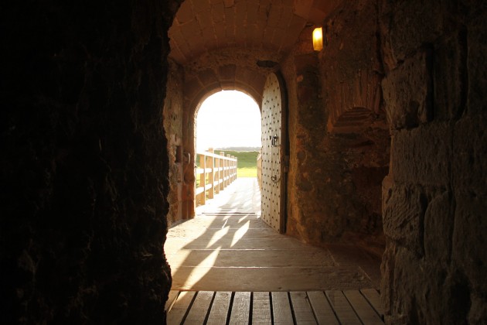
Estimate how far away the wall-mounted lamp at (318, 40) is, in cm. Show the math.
Edge pixels: (317, 27), (318, 51)
True size ≈ 27.5 cm
Apparent size = √((318 − 317)² + (51 − 27)²) = 24 px
Focal length ≈ 310 px
Distance = focal length × true size ÷ apparent size = 310 × 27.5 ÷ 24 = 355.2 cm
